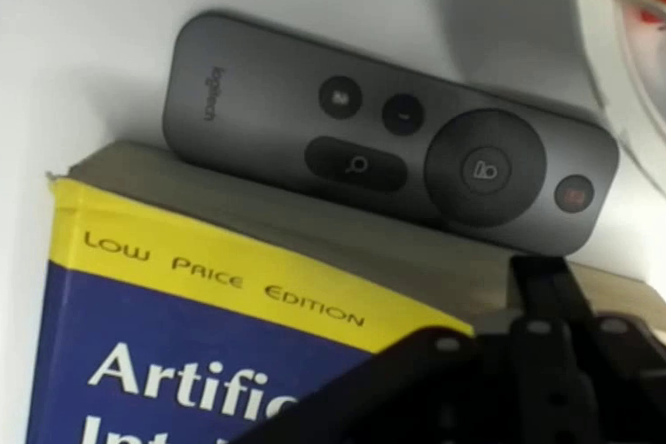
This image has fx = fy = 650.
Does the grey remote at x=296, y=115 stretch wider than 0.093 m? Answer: no
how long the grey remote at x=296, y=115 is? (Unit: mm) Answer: I'd guess 141 mm.
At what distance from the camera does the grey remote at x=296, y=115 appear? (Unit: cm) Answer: 19.9 cm, roughly.
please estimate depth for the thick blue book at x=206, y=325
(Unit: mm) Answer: About 181 mm.
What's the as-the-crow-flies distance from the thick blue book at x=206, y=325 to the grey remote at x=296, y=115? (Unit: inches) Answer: I'd say 2.7 in.
